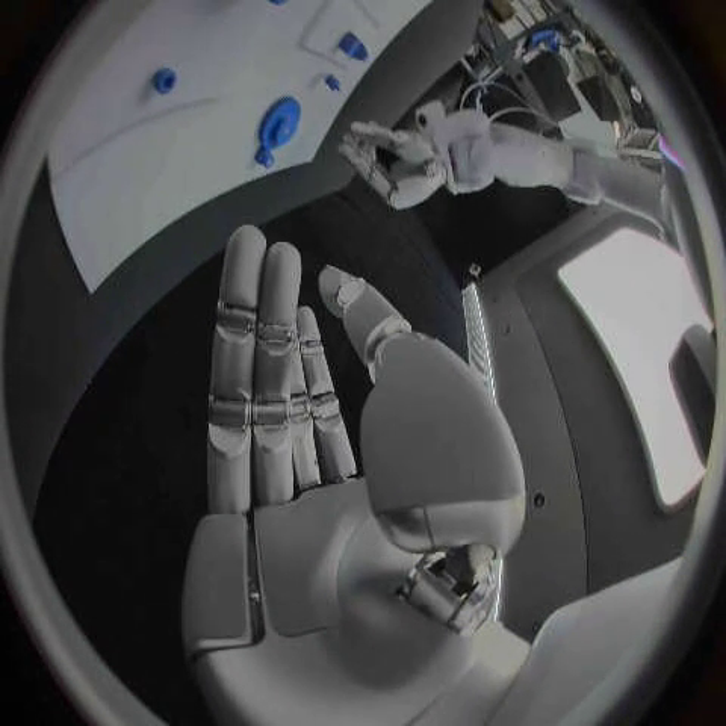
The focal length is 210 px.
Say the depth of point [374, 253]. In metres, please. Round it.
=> 1.2 m
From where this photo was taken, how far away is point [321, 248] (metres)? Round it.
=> 0.9 m
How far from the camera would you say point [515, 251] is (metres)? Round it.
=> 2.1 m
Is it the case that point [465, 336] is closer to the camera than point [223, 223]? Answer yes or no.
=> No
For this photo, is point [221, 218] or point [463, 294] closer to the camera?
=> Point [221, 218]
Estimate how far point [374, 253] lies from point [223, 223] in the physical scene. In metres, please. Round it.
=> 1.1 m
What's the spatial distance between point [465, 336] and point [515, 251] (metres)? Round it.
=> 1.3 m
